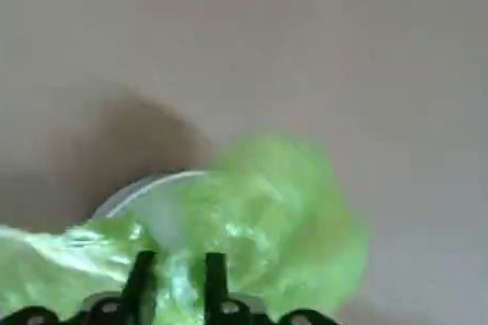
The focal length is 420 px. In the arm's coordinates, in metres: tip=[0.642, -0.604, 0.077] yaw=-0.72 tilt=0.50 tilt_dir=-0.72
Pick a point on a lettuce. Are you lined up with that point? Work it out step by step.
Lettuce: pixel (279, 199)
Where the gripper would land: (183, 274)
Gap right in the image ~ 0.039 m
Gap up in the image ~ 0.025 m
Image right, in the arm's axes = (cos(yaw), sin(yaw)) = (cos(-0.72), sin(-0.72)) = (0.752, -0.659)
Image up, in the arm's axes = (-sin(yaw), cos(yaw)) = (0.659, 0.752)
Move = gap right * image right + gap up * image up = 0.039 * (0.752, -0.659) + 0.025 * (0.659, 0.752) = (0.046, -0.007) m
New position = tip + move = (0.642, -0.604) + (0.046, -0.007) = (0.688, -0.611) m
Length of the move = sqrt(0.046**2 + (-0.007)**2) = 0.047 m
Lined up (within 0.02 m)? 0.047 >= 0.02, so no
